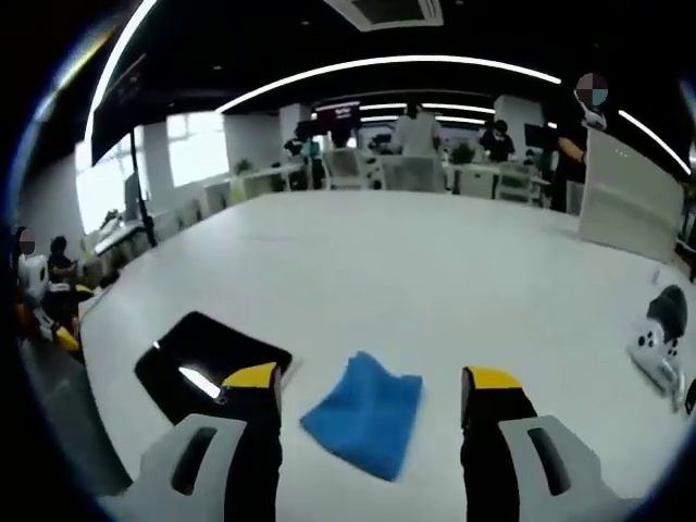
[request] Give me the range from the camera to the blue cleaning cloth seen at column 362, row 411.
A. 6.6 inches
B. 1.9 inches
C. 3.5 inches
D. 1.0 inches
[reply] A
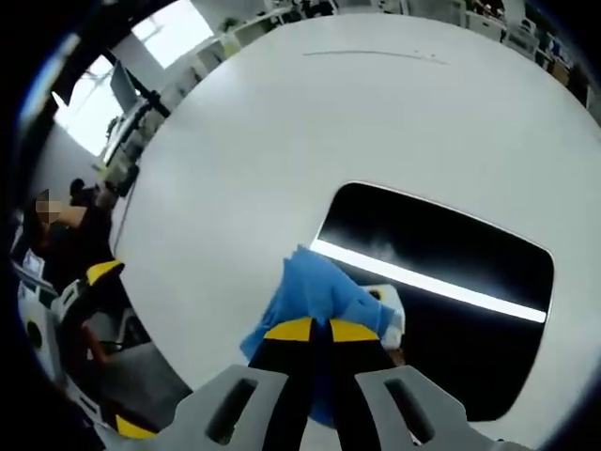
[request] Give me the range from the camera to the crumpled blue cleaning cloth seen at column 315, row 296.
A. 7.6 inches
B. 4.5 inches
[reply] B
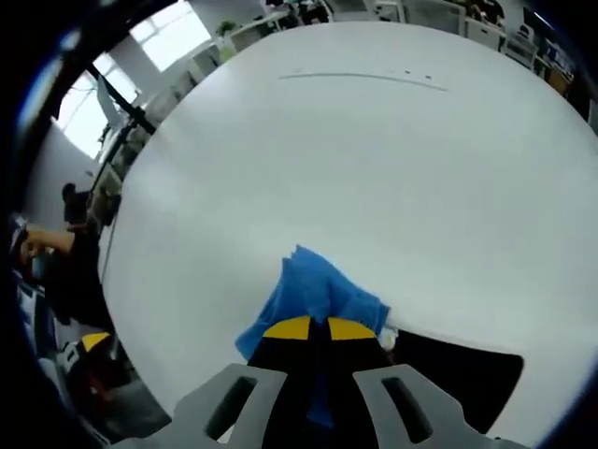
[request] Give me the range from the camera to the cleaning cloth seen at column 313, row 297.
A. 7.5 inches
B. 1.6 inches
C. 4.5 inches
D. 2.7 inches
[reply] C
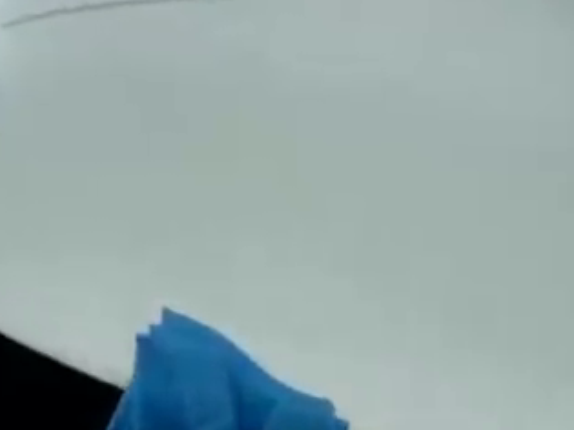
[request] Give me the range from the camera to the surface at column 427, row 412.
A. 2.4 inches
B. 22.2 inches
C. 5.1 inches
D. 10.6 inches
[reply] C
